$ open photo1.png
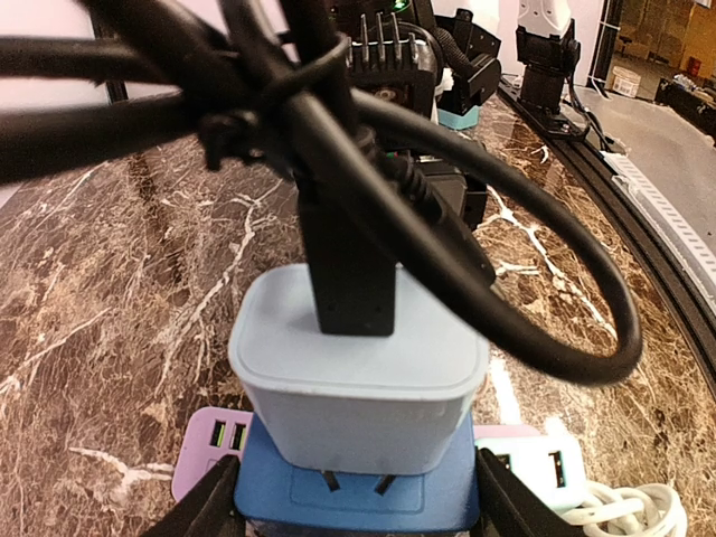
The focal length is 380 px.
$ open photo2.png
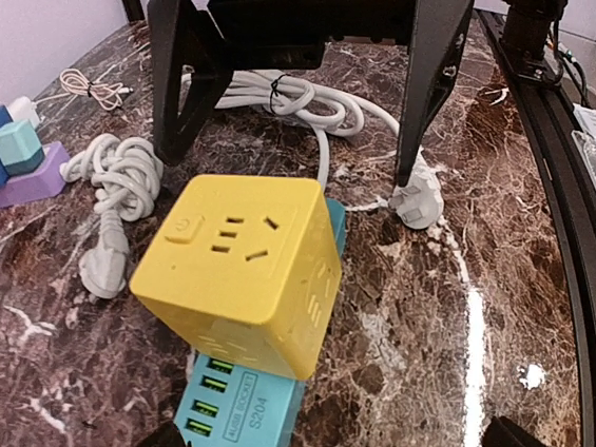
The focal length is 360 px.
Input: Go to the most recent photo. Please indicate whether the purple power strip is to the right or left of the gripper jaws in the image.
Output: Left.
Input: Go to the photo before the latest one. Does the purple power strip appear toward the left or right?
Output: Left.
